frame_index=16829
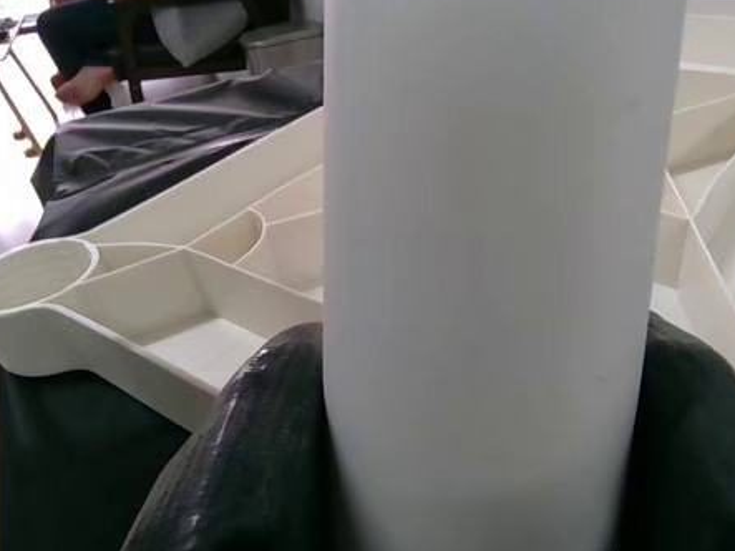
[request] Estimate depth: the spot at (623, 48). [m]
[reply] About 0.058 m
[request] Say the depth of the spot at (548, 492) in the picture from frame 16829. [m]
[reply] About 0.062 m
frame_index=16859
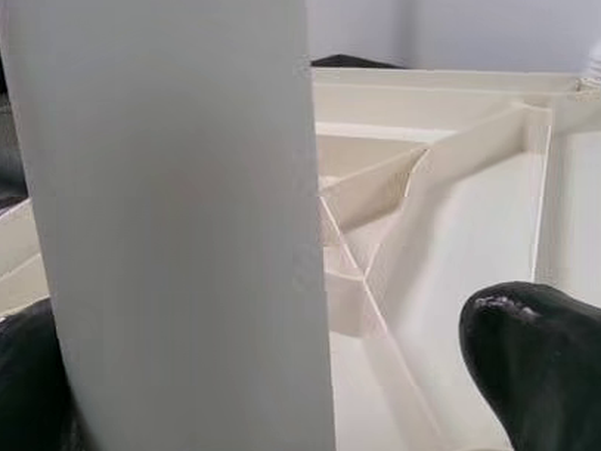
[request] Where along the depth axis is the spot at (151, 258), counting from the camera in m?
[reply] About 0.065 m
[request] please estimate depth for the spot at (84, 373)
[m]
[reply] About 0.070 m
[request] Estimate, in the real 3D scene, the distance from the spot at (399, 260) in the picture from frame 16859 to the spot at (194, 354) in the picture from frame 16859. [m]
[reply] About 0.217 m
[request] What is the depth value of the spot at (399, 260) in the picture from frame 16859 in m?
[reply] About 0.277 m
